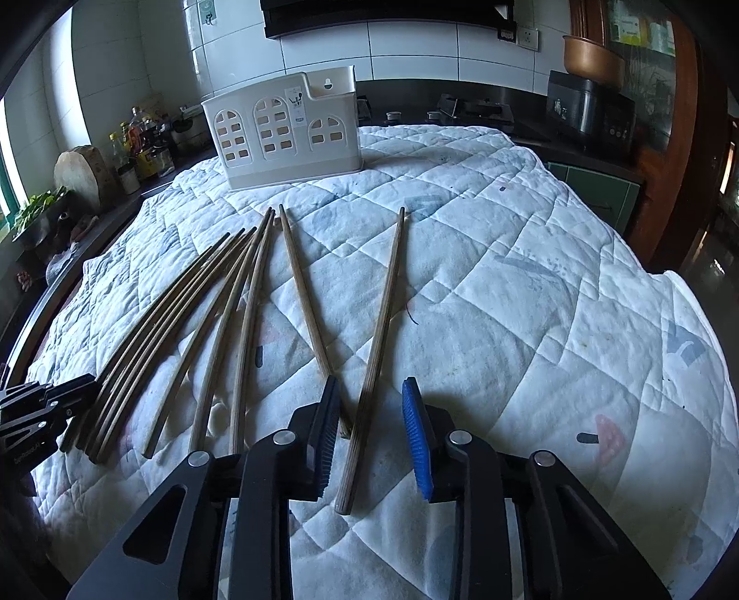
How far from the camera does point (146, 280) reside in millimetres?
227

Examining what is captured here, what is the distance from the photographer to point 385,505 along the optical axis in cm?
9.9

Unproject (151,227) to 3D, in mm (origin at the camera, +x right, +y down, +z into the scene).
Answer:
(-330, -132, 324)

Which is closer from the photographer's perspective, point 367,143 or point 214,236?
point 214,236

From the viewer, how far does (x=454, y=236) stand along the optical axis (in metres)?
0.217

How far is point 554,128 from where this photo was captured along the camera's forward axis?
0.622m

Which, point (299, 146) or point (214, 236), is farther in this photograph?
point (299, 146)

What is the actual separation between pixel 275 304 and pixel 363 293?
0.059 m

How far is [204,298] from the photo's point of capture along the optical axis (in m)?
0.193

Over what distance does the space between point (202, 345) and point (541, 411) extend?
0.201 m

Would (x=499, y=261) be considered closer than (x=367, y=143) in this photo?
Yes

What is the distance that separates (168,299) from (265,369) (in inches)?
4.85

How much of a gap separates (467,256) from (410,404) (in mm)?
137

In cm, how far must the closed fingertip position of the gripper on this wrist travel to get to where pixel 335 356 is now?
3.3

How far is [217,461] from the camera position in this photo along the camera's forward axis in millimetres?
63

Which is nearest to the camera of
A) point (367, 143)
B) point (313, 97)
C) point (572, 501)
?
point (572, 501)

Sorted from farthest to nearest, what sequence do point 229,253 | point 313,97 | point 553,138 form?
point 553,138
point 313,97
point 229,253

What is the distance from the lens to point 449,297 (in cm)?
17.3

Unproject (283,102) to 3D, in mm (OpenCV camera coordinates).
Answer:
(-97, -242, 248)

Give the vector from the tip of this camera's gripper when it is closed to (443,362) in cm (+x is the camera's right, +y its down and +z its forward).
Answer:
(3.8, -1.1, 1.4)

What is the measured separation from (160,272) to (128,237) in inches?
8.52

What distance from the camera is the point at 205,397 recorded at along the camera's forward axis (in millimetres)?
132

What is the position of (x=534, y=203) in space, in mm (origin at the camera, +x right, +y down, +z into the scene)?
(179, -120, 252)

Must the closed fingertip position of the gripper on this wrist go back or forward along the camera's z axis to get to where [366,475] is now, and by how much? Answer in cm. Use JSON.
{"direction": "back", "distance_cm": 2.1}

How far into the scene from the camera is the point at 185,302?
0.621 feet

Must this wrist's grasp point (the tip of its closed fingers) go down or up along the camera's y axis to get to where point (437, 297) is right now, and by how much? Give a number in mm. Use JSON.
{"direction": "up", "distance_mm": 47}

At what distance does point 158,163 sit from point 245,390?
3.150 feet
